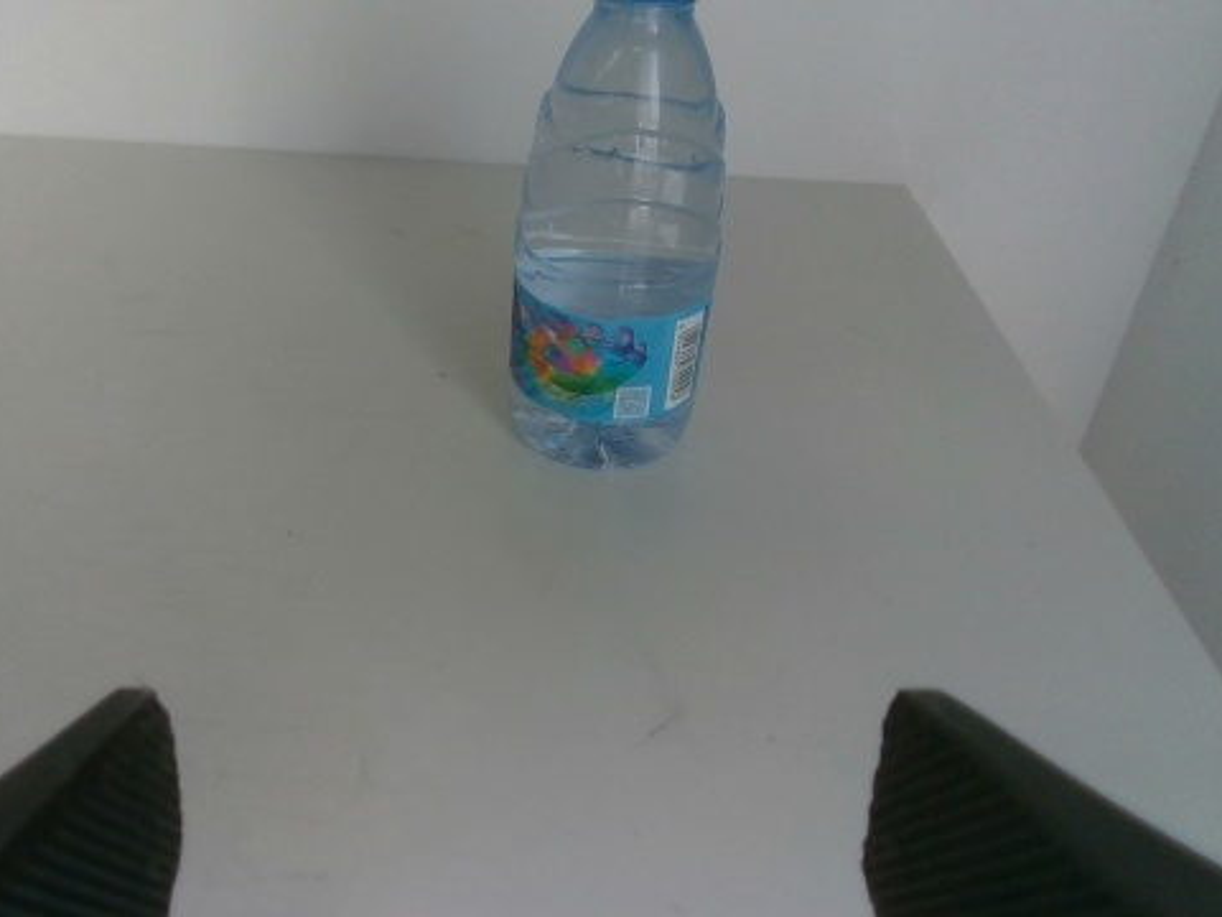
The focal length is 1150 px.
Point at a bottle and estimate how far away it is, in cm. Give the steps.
Position in the image: (627, 164)
Edge pixels: (516, 225), (720, 239)
Size in pixels = sqrt((720 - 516)**2 + (239 - 225)**2) = 204 px
True size ~ 6.3 cm
Depth = focal length * true size / size in pixels = 1150 * 6.3 / 204 = 35.5 cm
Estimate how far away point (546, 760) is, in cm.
29.2
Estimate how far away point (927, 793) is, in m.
0.105
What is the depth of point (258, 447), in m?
0.397
